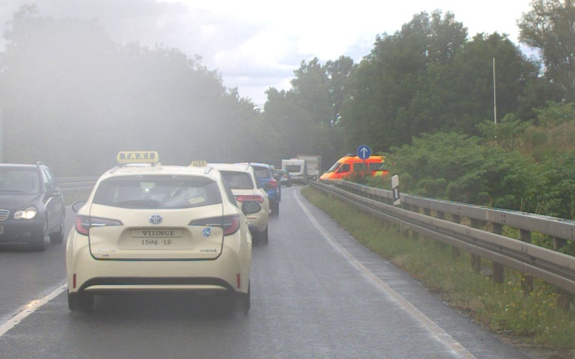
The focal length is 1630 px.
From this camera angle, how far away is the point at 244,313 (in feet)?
49.6

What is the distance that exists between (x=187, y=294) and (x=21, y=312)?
83.6 inches

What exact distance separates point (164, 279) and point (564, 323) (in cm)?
358

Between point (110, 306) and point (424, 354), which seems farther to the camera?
point (110, 306)

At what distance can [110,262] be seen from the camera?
14704 millimetres

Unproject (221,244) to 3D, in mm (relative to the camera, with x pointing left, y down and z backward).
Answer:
(597, 586, -14788)

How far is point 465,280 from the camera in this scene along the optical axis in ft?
67.3

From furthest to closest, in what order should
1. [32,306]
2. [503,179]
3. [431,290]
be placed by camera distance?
[503,179]
[431,290]
[32,306]

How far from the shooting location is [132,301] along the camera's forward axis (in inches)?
588

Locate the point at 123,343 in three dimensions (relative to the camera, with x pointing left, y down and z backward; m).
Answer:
(1.35, 1.35, -13.44)

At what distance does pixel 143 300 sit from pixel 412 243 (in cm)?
1194

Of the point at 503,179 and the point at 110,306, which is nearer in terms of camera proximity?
the point at 110,306

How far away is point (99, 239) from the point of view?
14750mm

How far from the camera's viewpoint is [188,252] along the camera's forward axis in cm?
1473

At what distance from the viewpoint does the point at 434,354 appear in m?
12.9

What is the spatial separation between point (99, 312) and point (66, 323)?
44 centimetres

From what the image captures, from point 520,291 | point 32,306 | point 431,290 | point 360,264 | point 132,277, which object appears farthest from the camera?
point 360,264

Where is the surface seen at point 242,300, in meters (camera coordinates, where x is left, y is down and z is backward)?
(0.42, 1.11, -15.17)

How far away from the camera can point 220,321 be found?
15.2m

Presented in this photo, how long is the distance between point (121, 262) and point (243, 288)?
3.69 ft

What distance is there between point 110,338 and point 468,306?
179 inches

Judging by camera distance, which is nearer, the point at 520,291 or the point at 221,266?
the point at 221,266

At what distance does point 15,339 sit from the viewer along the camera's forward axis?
43.9 feet
